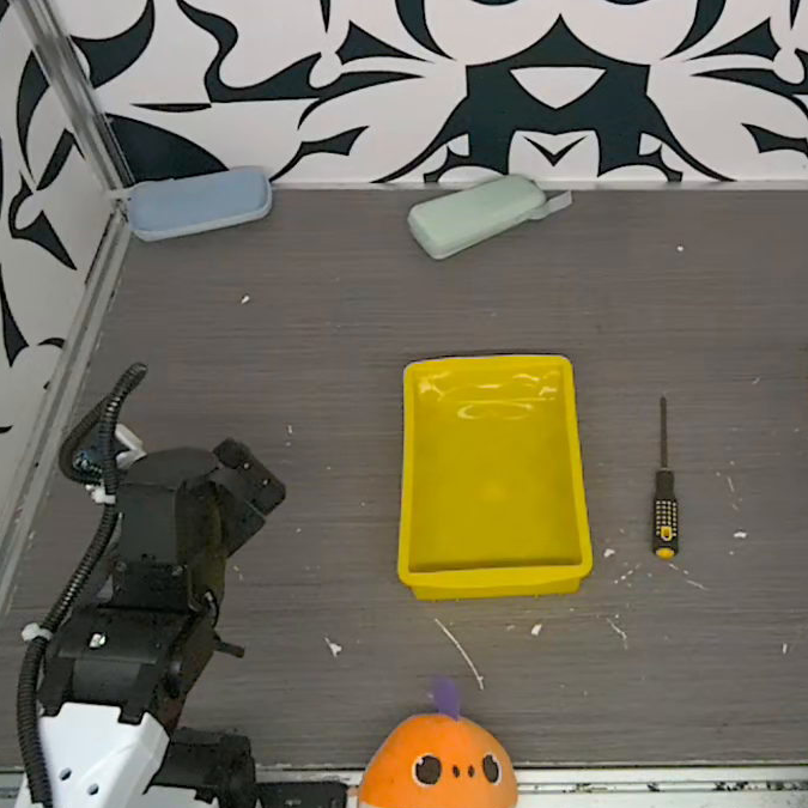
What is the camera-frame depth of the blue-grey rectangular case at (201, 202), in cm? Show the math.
Real span ~ 18.1 cm
Opposite edges: (130, 214), (272, 190)
Apparent span = sqrt((272 - 130)**2 + (214 - 190)**2) = 144 px
Focal length ~ 910 px
Depth = focal length * real span / apparent span = 910 * 18.1 / 144 = 114.4 cm
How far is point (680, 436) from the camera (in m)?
0.994
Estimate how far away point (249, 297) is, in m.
1.122
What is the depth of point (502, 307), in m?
1.113
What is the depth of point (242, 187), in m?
1.203
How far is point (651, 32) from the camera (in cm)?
110.0
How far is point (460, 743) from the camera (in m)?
0.718
